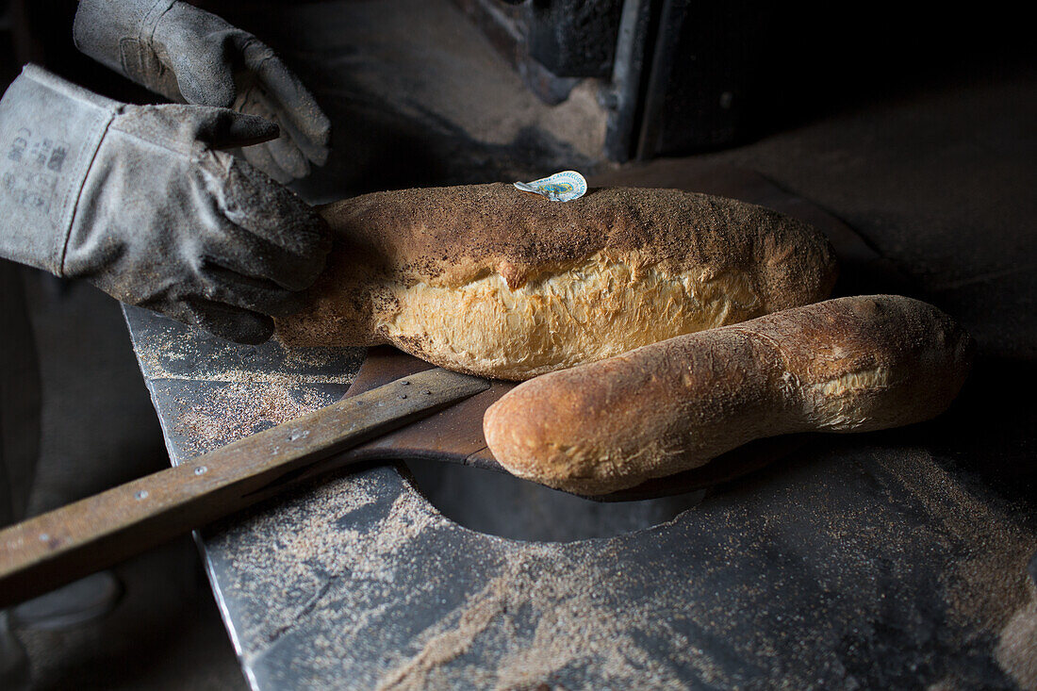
Q1. Depth of the white and blue paper tag from the viewer, in cm? Reply in plain English.
A1. The camera is 75.7cm from the white and blue paper tag.

Q2. Is pixel (77,132) nearer than 30cm to the camera or not? Answer yes or no.
A2. no

Q3. If you measured straight from pixel (459,159) to the white and blue paper tag near (557,186) with a ruler, what would you get, in cm? Reply in plain English.
A3. Close to 32.1cm.

Q4. Pixel (310,500) vs pixel (459,159): is the first one nearer the camera? Answer yes or no.
A4. yes

Q5. Checking: how far is pixel (910,381) from pixel (77,132), in cm? Reply in plain English.
A5. Looks like 59.4cm.

Q6. What distance separates pixel (910,381) from the camera, in cm? Reply in plain English.
A6. Looks like 66.8cm.

